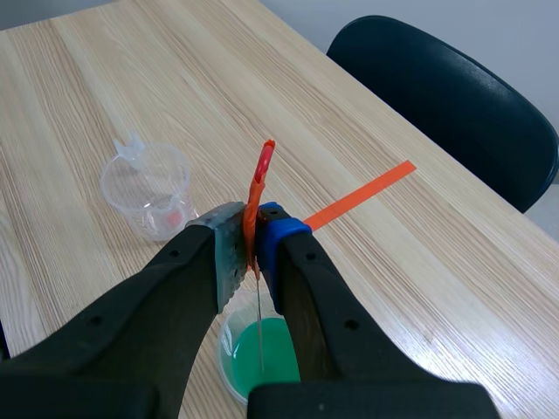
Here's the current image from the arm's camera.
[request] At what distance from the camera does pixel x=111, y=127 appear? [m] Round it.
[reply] about 0.52 m
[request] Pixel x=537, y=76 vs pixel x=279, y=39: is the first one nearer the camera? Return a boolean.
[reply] false
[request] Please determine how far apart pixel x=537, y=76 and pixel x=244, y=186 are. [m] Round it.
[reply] about 0.74 m
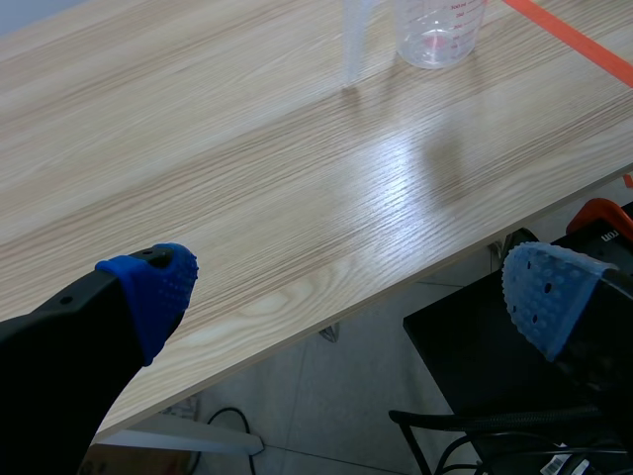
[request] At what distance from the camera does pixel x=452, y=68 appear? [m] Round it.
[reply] about 0.36 m
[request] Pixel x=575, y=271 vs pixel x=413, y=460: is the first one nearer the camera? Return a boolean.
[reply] true
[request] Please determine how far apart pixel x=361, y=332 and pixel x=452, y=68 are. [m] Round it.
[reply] about 0.74 m
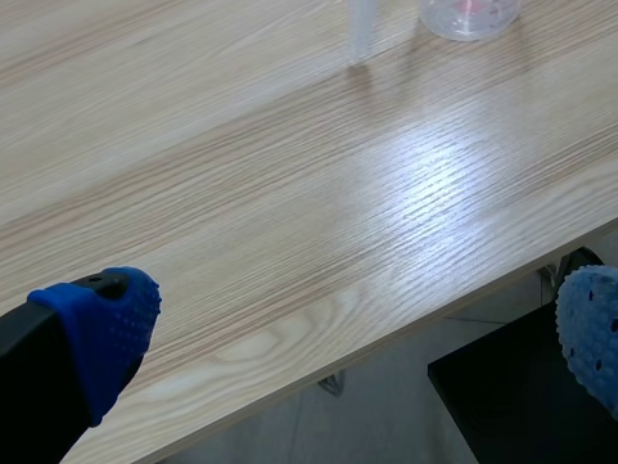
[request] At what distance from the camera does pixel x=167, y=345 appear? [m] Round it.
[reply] about 0.29 m
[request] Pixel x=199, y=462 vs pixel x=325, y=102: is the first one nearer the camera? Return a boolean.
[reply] false
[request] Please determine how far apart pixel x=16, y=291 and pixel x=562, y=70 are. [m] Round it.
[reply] about 0.39 m
